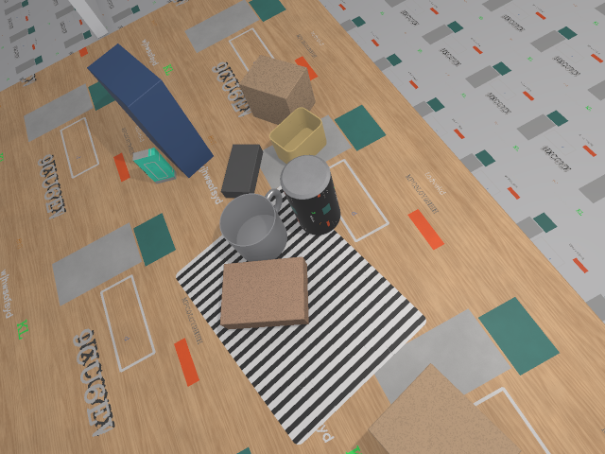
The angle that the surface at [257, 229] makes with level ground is 0 degrees.
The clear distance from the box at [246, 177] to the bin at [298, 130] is 2.6 cm.
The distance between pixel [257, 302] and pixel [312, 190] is 17.1 cm.
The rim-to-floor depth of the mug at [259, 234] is 6.5 cm.
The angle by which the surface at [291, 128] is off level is 90 degrees.
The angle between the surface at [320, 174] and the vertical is 89 degrees.
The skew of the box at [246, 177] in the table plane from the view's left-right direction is 82 degrees.
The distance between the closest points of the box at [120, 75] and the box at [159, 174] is 0.7 cm.
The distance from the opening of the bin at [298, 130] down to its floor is 5.1 cm.
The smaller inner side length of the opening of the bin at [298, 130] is 5.3 cm.
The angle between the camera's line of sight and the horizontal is 63 degrees.
